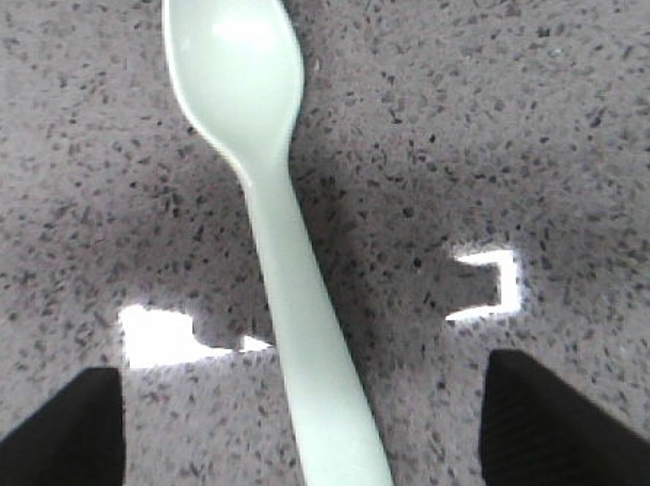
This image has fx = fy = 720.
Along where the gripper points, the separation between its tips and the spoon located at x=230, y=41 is 7.3 cm.
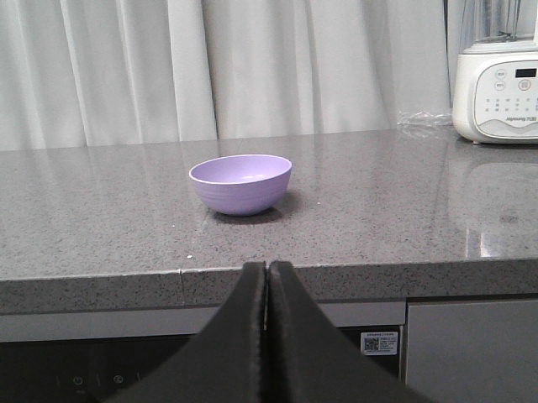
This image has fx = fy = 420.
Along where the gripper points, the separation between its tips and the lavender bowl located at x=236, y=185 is 34.2 cm.
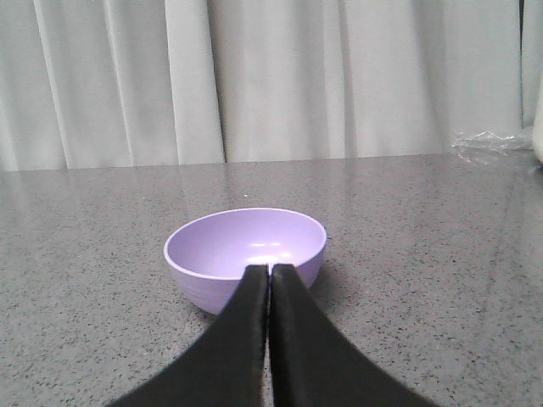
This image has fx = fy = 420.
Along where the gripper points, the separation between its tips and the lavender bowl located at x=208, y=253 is 23.6 cm.
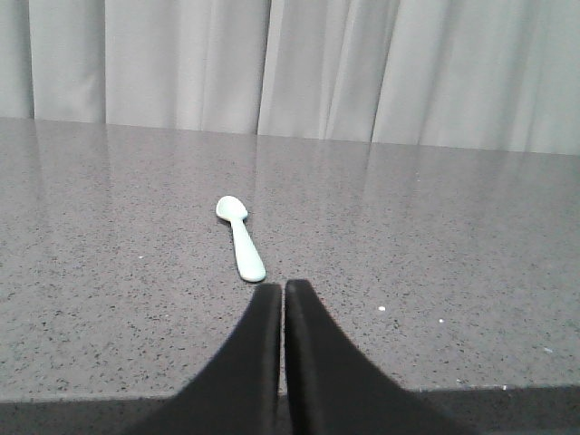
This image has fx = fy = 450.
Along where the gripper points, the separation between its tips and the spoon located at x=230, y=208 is 32.9 cm.
